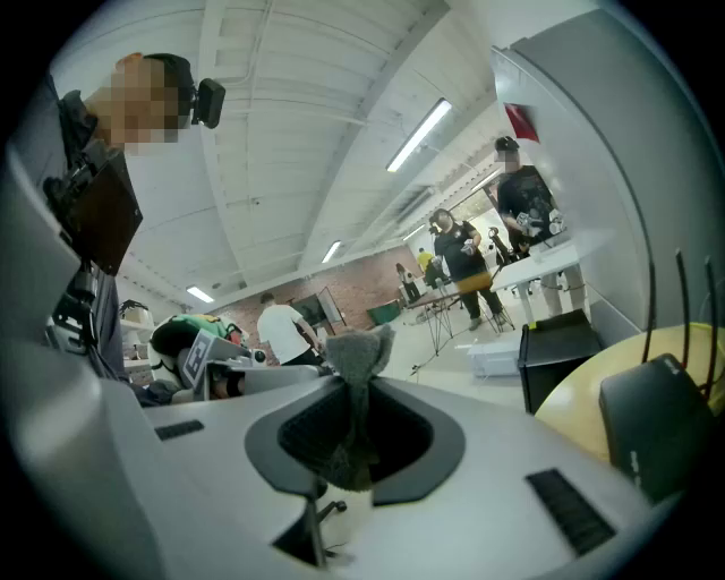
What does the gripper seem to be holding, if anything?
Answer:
It seems to be holding a piece of fuzzy grey material that looks like cloth.
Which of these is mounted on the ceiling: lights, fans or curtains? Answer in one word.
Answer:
Lights
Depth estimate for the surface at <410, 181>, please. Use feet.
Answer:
9.4 feet
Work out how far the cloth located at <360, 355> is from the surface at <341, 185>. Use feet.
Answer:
10.0 feet
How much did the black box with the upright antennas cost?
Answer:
I can't tell its price from the photo.
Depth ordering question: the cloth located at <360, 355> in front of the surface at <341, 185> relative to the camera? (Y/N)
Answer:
Y
